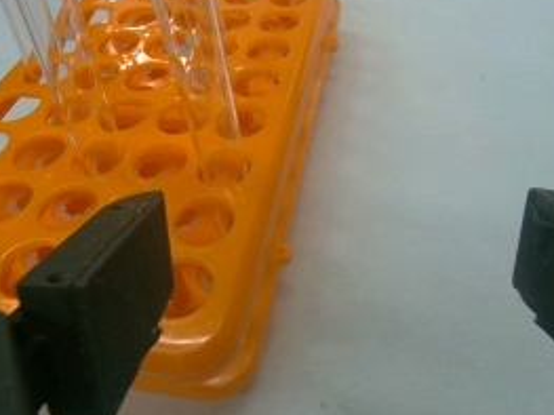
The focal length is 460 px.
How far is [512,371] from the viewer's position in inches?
5.77

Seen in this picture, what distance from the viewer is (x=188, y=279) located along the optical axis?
0.130 meters

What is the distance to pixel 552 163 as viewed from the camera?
20.2cm

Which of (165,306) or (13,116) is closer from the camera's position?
(165,306)

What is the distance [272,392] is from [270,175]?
72 mm

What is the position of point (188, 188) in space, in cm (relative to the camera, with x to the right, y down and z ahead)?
(-2.8, -0.6, 14.8)

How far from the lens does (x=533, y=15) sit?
28.1 cm

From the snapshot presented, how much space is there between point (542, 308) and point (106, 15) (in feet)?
0.729

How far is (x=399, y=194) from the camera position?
0.660 feet

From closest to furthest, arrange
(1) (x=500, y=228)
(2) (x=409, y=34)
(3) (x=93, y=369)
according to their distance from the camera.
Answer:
1. (3) (x=93, y=369)
2. (1) (x=500, y=228)
3. (2) (x=409, y=34)

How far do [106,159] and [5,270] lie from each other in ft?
0.162

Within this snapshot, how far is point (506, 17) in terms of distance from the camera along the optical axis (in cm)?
28.4

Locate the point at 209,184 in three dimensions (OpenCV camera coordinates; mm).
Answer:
(-21, -7, 149)

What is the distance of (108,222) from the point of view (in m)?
0.086

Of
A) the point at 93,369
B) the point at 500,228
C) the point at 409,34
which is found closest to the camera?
the point at 93,369

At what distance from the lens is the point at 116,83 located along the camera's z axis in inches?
7.48

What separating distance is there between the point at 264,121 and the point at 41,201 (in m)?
0.078

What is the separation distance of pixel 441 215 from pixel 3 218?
0.533 feet

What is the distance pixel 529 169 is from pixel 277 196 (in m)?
0.128

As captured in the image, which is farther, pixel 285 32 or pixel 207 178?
pixel 285 32

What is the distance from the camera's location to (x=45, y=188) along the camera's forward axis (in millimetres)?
155

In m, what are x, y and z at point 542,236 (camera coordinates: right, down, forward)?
(0.051, 0.006, 0.084)
